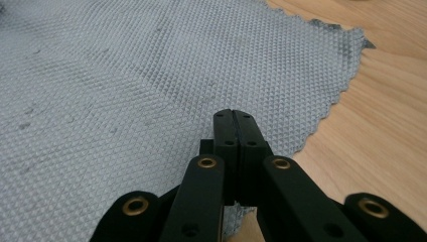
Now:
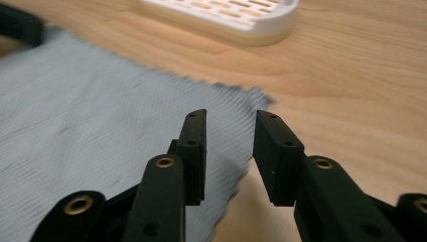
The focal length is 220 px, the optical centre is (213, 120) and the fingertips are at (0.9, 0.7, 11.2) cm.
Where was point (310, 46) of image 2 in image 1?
[402, 10]
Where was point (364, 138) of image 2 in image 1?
out of view
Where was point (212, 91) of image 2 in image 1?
[309, 26]
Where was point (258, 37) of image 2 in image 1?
out of view
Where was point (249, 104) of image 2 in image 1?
[347, 45]
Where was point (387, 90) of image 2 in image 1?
out of view
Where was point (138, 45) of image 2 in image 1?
out of view
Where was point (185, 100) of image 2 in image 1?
[280, 29]
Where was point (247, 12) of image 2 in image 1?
out of view
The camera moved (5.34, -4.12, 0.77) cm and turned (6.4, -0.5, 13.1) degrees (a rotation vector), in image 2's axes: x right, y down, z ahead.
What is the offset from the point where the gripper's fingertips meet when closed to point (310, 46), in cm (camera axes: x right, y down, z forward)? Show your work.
Same point in image 1: (402, 10)
Lens distortion: small
With the camera's turn undone = (402, 10) rotated by (-6.4, 0.5, -13.1) degrees = (369, 1)
Shift in x = 369 - 310 = 59 px
Pixels from centre = 369 - 213 = 156 px
Depth = (focal length * move right - pixels from centre * move ahead) / shift = (220 * 5.34 - 156 * 0.77) / 59 = (1174.8 - 120.12) / 59 = 1054.68 / 59 = 17.9 cm
Right of the camera: about 8.0 cm
Down from the camera: about -6.0 cm
From the fingertips = (right, down, depth) - fingertips = (8.0, -6.0, 17.9) - (0.9, 0.7, 11.2) = (7.1, -6.7, 6.7) cm
Would the fingertips close on that exact spot? no
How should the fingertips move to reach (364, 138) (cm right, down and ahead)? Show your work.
Same point in image 1: out of view, so can't triangulate
Depth by eye: about 13.0 cm
Right of the camera = (x - centre x) * depth / focal length = (364 - 213) * 13.0 / 220 = 8.9 cm
Down from the camera = (y - centre y) * depth / focal length = (138 - 120) * 13.0 / 220 = 1.1 cm
From the fingertips = (right, down, depth) - fingertips = (8.9, 1.1, 13.0) - (0.9, 0.7, 11.2) = (8.0, 0.4, 1.8) cm
Would the fingertips close on that exact spot? no
